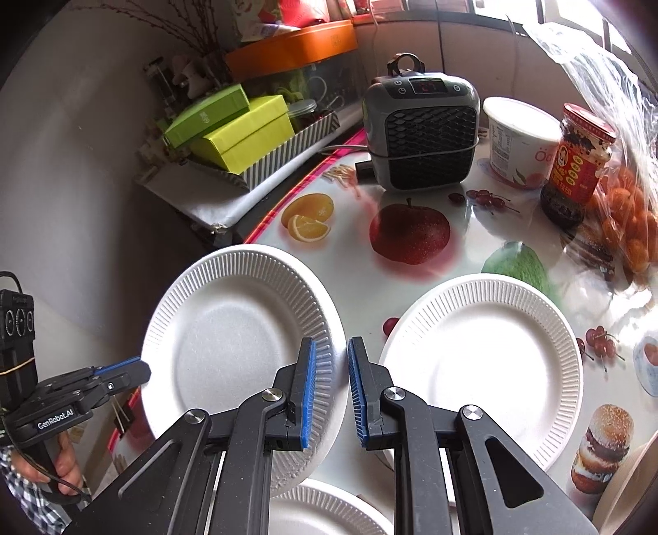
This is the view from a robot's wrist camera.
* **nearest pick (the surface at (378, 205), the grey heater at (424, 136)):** The grey heater at (424, 136).
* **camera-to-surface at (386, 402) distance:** 75 millimetres.
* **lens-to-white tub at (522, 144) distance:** 189 millimetres.
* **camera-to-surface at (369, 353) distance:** 192 millimetres.
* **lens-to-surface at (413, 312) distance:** 173 millimetres.
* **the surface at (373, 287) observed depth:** 221 millimetres.
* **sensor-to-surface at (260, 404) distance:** 73 millimetres.
